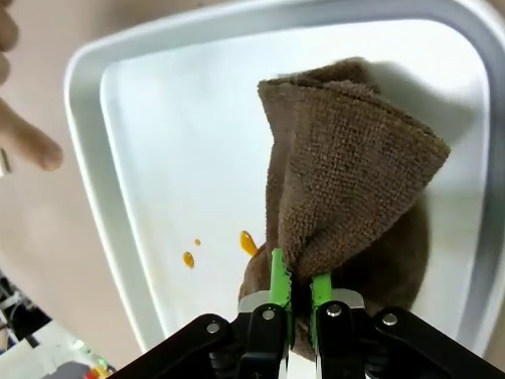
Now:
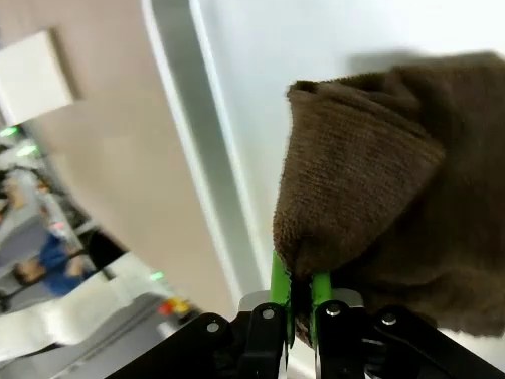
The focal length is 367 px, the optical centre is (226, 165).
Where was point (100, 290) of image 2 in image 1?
[25, 356]
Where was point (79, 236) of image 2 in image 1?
[4, 310]
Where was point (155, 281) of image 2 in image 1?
[77, 350]
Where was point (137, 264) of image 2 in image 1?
[60, 332]
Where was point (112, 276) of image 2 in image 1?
[36, 344]
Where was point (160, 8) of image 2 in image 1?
[77, 105]
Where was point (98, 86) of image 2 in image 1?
[26, 162]
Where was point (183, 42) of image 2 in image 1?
[94, 133]
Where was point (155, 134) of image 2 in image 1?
[73, 207]
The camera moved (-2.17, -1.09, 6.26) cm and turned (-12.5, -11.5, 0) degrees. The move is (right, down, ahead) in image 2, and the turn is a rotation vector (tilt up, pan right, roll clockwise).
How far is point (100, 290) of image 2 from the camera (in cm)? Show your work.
Match in image 1: (25, 356)
Lens distortion: too large to triangulate
Estimated depth: about 84.6 cm
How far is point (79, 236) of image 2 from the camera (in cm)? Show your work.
Match in image 1: (4, 310)
Lens distortion: too large to triangulate
Estimated depth: about 232.0 cm
